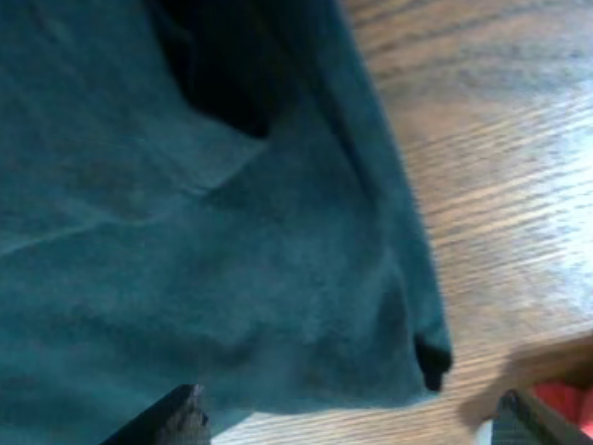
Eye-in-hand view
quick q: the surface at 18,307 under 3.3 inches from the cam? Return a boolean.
False
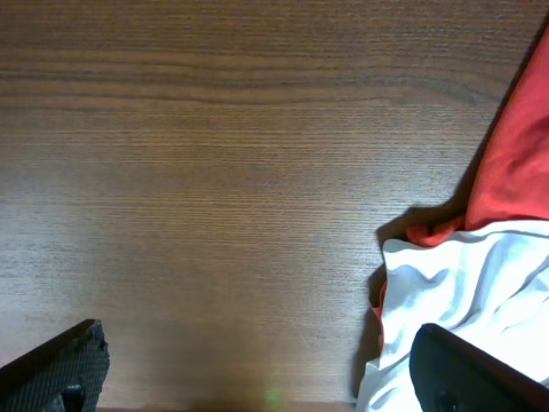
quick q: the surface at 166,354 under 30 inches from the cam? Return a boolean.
True
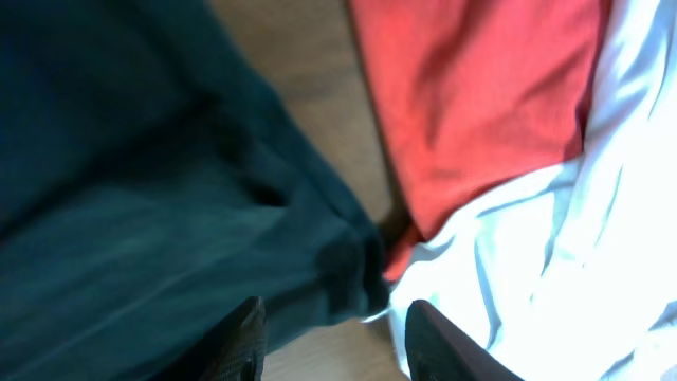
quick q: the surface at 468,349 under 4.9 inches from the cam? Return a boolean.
True
